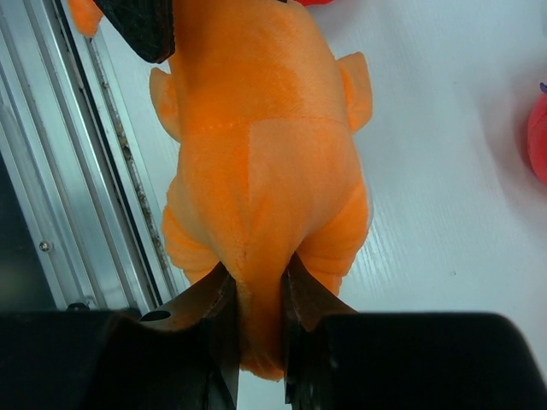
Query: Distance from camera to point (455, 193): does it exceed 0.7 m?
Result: no
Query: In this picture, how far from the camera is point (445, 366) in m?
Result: 0.030
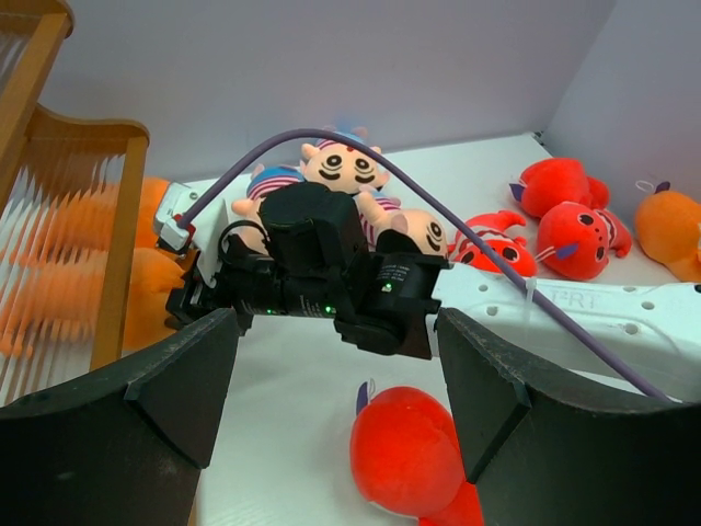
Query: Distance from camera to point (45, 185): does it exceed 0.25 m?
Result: yes
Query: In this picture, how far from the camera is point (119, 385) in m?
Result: 0.082
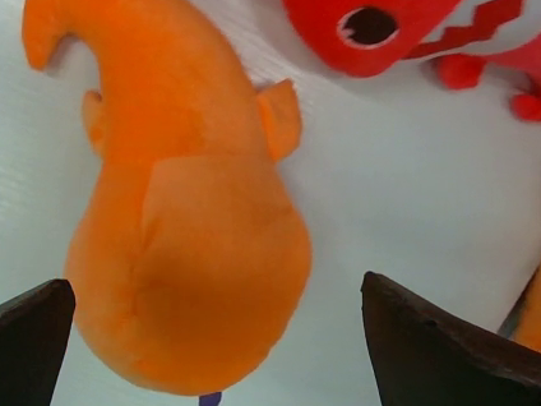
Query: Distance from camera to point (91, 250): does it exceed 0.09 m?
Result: yes
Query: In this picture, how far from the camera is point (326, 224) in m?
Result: 0.305
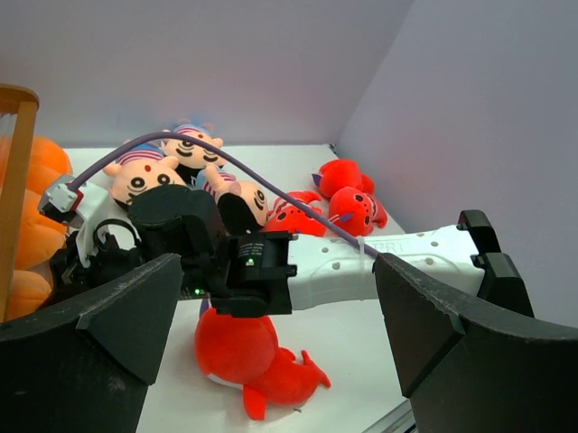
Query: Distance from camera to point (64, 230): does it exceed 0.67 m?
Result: no
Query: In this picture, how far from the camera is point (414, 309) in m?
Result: 0.107
